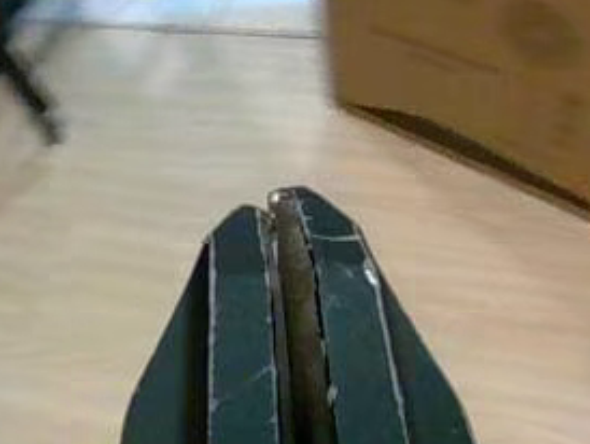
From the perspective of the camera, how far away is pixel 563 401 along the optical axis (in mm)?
942

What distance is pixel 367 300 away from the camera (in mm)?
83

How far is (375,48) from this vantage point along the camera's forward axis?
1069mm

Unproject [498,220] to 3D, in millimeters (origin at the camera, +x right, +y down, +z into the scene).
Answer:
(240, -3, 1077)

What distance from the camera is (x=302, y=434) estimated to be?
0.074 m

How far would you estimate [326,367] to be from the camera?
0.251 feet

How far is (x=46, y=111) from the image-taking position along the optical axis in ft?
3.919

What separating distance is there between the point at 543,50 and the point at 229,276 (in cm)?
90.0

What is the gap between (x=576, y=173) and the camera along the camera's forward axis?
40.40 inches

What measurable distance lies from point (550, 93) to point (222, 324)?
935 millimetres

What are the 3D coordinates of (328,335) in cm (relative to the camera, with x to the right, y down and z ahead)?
(0.3, 1.0, 7.9)

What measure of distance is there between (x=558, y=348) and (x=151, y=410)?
3.113 ft

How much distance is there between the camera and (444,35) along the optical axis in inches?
38.68

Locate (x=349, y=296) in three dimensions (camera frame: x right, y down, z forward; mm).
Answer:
(5, 7, 83)

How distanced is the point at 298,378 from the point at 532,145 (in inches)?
39.35

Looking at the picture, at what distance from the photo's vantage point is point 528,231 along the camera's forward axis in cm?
106.5
